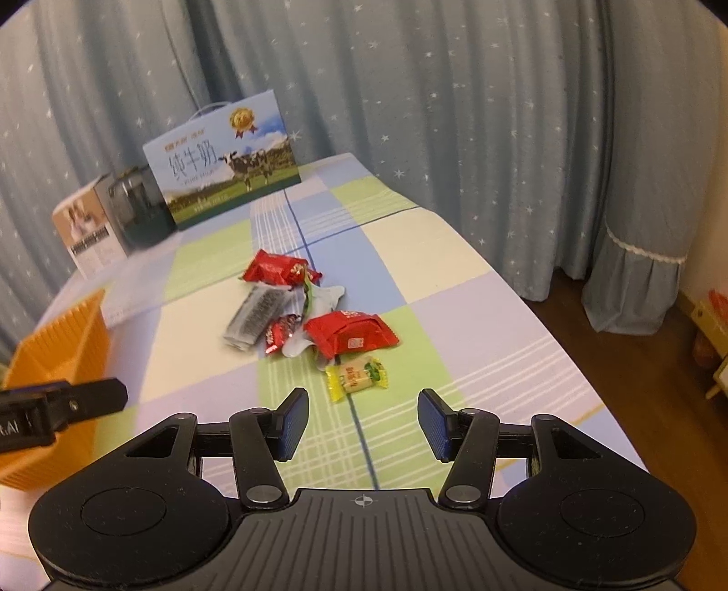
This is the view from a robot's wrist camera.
Comparing pixel (379, 162) and pixel (570, 320), the smaller distance from the camera belongs to pixel (379, 162).
When pixel (580, 441) and pixel (293, 163) are compared by distance to the camera, the closer is pixel (580, 441).
The distance between the lens and pixel (407, 131) is 816 mm.
As the crow flies, pixel (167, 204) to pixel (580, 441) is 721 mm.
Seen from the camera, pixel (167, 204) lies at a depth of 576 mm.
From the look of it, pixel (246, 78) is 607 mm from the camera.
